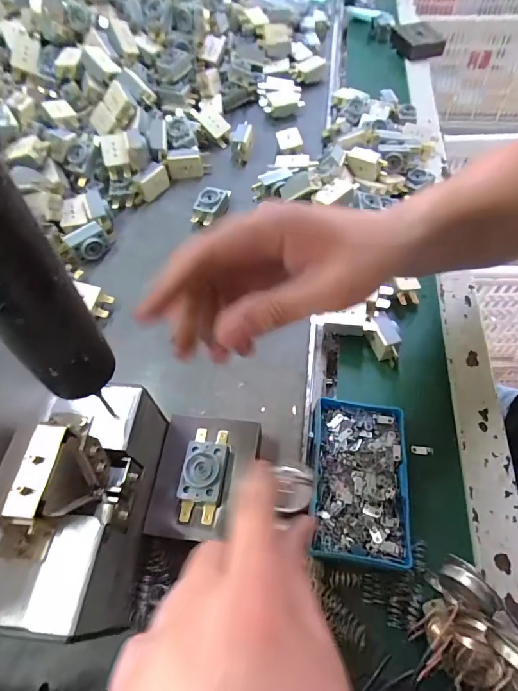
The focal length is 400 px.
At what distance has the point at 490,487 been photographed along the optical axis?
314 mm

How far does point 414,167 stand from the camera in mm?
490

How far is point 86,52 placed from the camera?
1.505 feet

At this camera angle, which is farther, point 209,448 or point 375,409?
point 375,409

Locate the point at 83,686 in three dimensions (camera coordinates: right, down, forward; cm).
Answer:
(-10.2, 19.7, 24.2)

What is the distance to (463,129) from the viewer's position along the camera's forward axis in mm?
1357

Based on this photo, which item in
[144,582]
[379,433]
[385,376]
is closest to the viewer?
[144,582]

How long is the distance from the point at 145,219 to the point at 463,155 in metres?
0.69

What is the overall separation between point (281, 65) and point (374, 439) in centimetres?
53.1

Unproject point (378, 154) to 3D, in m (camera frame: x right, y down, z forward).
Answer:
(0.140, -0.224, 0.463)

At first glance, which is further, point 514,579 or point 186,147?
point 186,147

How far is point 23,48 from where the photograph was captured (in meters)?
0.47

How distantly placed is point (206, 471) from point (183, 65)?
508 millimetres

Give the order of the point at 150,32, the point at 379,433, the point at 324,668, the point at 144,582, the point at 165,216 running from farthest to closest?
1. the point at 150,32
2. the point at 165,216
3. the point at 379,433
4. the point at 144,582
5. the point at 324,668

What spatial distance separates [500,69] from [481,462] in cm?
145.1

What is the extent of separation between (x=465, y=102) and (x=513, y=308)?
0.99 metres

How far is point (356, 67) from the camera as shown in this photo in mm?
683

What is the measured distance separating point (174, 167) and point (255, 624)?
0.45 m

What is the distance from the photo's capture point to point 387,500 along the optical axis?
0.30 meters

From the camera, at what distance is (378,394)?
0.39 metres

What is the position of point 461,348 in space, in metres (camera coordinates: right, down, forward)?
(0.192, 0.003, 0.378)

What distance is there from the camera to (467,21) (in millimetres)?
1132

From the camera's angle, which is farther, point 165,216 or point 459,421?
point 165,216
